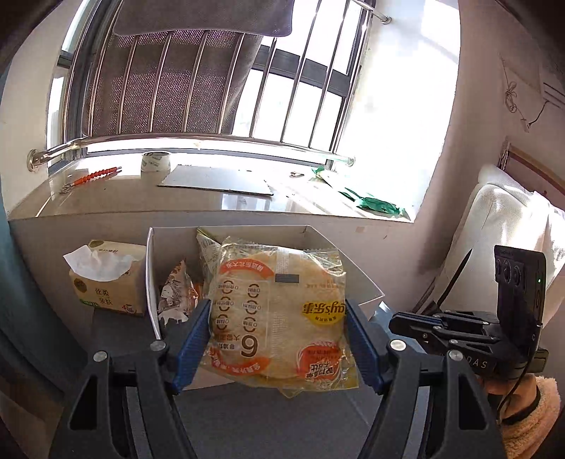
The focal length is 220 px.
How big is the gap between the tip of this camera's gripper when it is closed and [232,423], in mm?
197

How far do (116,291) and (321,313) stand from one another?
0.973 feet

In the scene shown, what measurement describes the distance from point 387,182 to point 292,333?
2.757ft

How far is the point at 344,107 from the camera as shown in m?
0.854

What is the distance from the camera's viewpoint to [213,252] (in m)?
0.296

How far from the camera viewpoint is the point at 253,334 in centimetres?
10.0

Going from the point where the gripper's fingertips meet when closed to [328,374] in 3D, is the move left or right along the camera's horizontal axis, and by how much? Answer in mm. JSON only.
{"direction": "right", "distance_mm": 24}

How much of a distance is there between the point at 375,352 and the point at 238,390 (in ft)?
0.776

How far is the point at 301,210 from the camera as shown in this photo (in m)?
0.475

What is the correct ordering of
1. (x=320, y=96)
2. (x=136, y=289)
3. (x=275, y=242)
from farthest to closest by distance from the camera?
(x=320, y=96)
(x=275, y=242)
(x=136, y=289)

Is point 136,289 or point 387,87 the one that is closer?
point 136,289

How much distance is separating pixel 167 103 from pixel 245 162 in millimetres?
388

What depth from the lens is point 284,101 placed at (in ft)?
2.326

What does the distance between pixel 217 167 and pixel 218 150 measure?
21.7 centimetres

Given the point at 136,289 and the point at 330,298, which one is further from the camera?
the point at 136,289

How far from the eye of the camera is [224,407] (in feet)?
0.677

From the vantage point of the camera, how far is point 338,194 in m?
0.692

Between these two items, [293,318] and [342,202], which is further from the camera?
[342,202]

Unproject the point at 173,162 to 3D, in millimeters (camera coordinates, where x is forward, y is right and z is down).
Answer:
(633, -353, -278)

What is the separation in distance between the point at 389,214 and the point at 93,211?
0.802 metres

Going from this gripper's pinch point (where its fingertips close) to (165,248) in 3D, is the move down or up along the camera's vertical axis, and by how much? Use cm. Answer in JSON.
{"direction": "up", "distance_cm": 2.9}

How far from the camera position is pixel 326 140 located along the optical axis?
93.0cm

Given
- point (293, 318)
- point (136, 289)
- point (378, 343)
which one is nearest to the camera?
point (378, 343)

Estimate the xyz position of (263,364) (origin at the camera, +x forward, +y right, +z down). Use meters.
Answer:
(0.092, -0.007, 0.057)

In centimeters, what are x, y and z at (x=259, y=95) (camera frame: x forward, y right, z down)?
(65.3, -6.9, -54.2)

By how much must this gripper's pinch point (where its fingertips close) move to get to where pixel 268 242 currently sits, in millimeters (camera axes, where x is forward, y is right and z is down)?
(256, -17, -40)

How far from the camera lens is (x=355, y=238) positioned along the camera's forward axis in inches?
22.77
